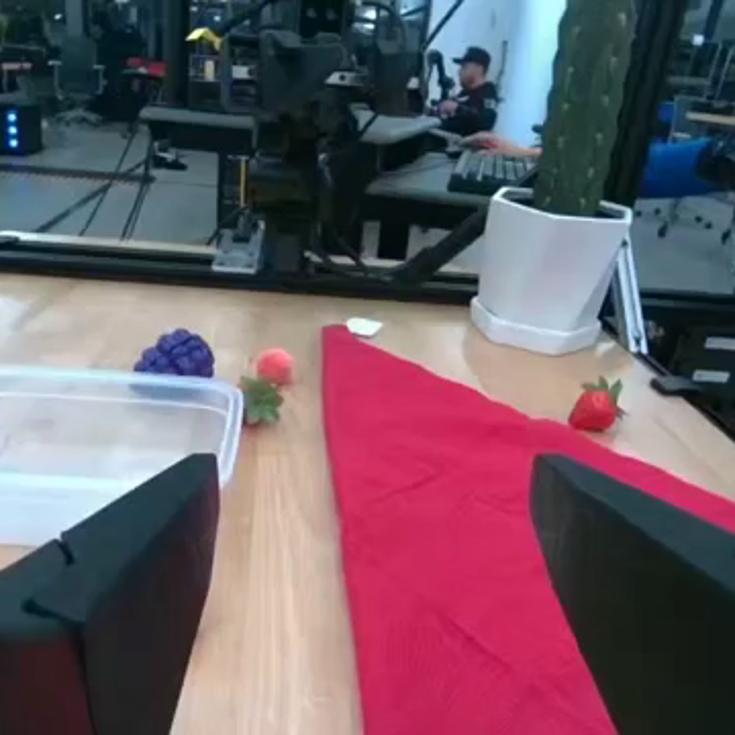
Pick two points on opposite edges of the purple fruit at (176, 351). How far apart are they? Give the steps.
Physical size ≈ 4.8 cm
Endpoints: (145, 349), (210, 354)
Size in pixels = √((210 − 145)² + (354 − 349)²) = 65 px
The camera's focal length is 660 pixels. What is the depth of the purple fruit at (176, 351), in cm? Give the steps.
Distance from the camera = focal length × physical size / size in pixels = 660 × 4.8 / 65 = 48.7 cm
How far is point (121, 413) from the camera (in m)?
0.432
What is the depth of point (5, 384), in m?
0.412
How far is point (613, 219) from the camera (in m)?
0.616
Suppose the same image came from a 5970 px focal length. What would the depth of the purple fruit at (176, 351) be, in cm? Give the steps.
Distance from the camera = focal length × physical size / size in pixels = 5970 × 4.8 / 65 = 440.9 cm
